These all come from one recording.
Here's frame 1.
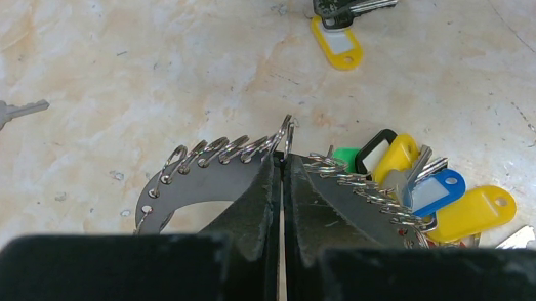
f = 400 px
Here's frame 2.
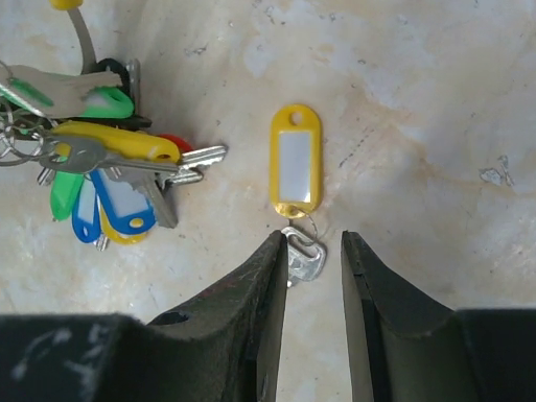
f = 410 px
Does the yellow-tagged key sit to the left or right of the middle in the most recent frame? Left
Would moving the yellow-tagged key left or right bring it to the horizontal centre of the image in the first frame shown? Left
